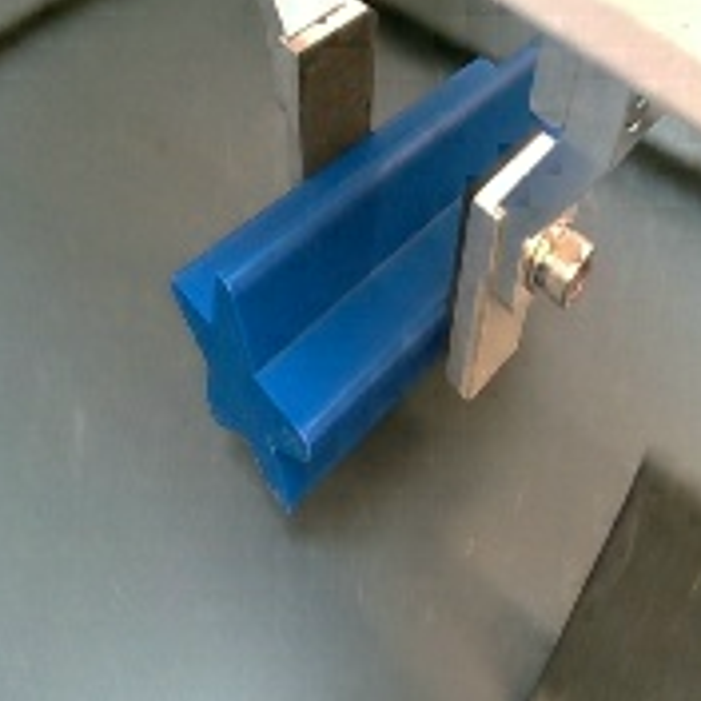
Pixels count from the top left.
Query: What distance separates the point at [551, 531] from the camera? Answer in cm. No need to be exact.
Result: Its depth is about 15 centimetres.
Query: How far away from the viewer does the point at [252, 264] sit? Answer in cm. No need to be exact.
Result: The camera is 12 centimetres from the point at [252, 264].
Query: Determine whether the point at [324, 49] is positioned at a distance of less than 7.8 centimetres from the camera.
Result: no
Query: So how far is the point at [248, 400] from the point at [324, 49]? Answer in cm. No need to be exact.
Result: Approximately 6 centimetres.
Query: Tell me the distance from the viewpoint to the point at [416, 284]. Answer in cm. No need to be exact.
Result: Approximately 14 centimetres.
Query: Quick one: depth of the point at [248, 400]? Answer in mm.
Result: Around 130 millimetres.
